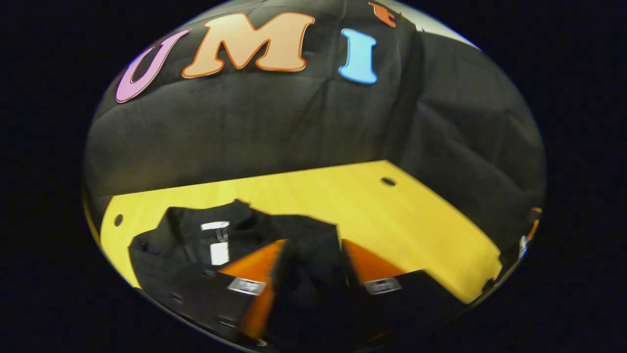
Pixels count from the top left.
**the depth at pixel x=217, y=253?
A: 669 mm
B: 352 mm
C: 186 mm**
C

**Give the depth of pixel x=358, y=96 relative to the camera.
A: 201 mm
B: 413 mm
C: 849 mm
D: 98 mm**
B

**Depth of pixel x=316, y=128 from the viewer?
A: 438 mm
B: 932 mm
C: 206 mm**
A

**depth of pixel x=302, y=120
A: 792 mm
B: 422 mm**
B

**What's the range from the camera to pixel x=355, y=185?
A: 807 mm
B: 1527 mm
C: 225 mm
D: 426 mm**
D

